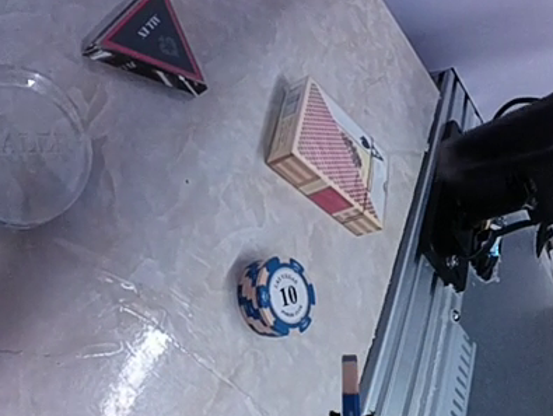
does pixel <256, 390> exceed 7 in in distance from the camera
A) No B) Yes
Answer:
B
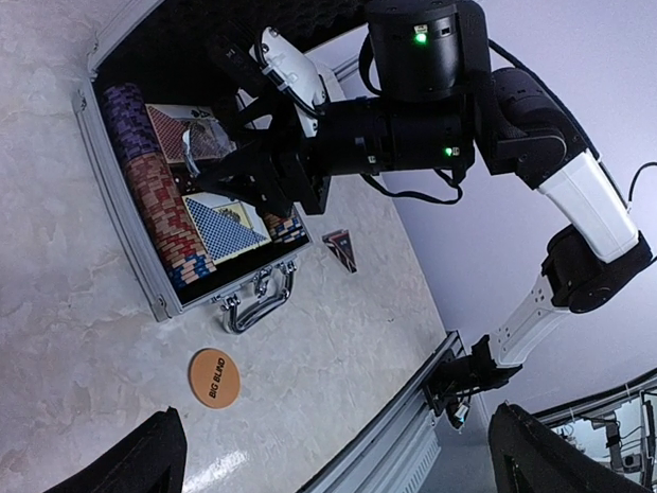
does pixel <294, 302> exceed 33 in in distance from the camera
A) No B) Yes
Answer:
A
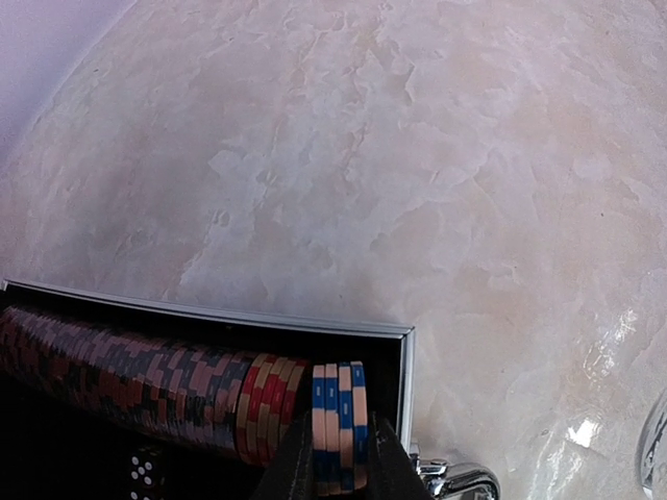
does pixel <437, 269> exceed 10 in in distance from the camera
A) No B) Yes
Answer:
A
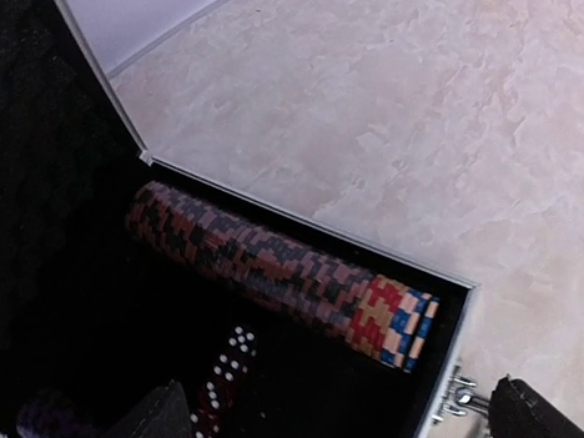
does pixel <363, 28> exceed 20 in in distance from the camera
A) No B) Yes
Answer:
A
